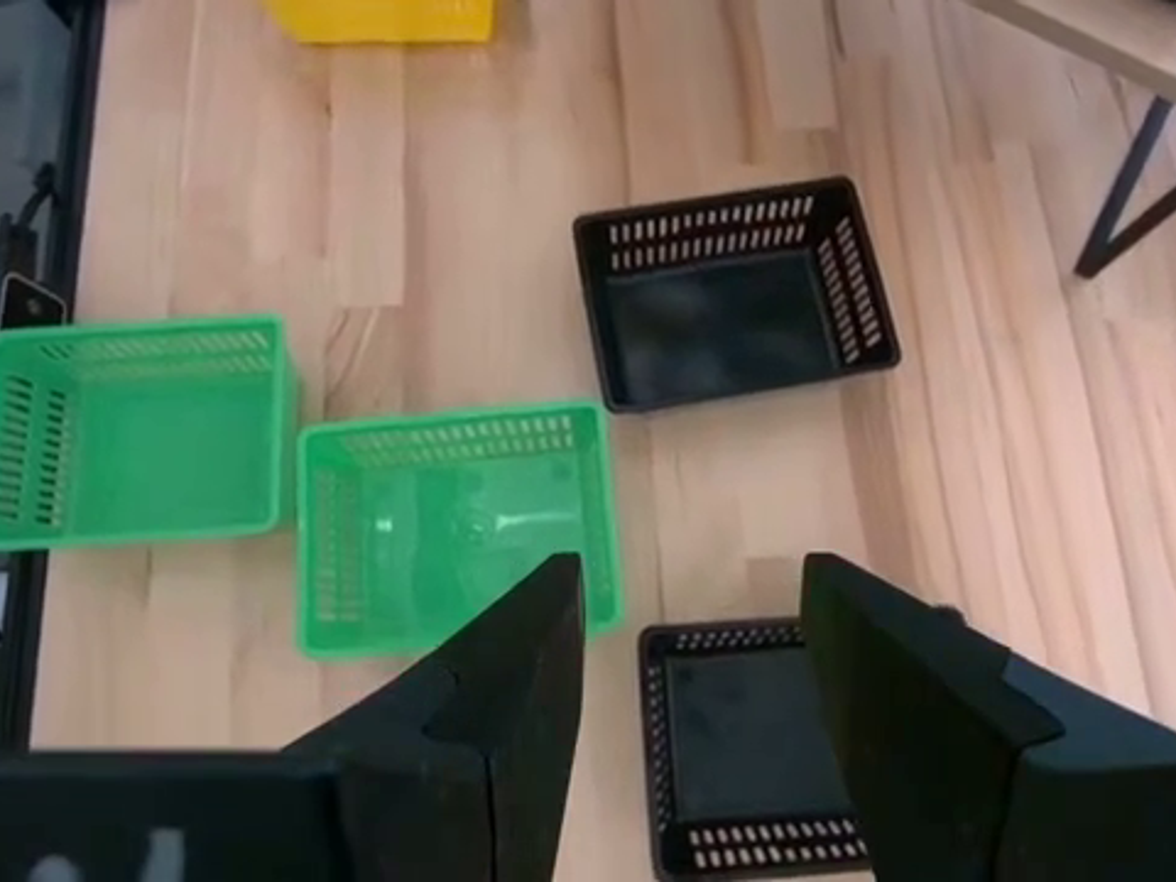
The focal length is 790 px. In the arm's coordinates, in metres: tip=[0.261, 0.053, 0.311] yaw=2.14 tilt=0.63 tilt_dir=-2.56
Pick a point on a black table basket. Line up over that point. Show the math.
Black table basket: pixel (746, 733)
Going straight down, the gripper lands at: (651, 643)
Offset right in the picture ≈ 0.050 m
Offset up in the picture ≈ -0.044 m
Picture right, in the arm's axes = (cos(yaw), sin(yaw)) = (cos(2.14), sin(2.14)) = (-0.539, 0.842)
Picture up, in the arm's axes = (-sin(yaw), cos(yaw)) = (-0.842, -0.539)
Move = offset right · picture right + offset up · picture up = 0.050 · (-0.539, 0.842) + (-0.044) · (-0.842, -0.539) = (0.010, 0.066) m
Target = tip + move = (0.261, 0.053) + (0.010, 0.066) = (0.271, 0.119) m
Distance to move = √(0.010² + 0.066²) = 0.067 m
Already lined up (within 0.02 m)? 0.067 ≥ 0.02, so no
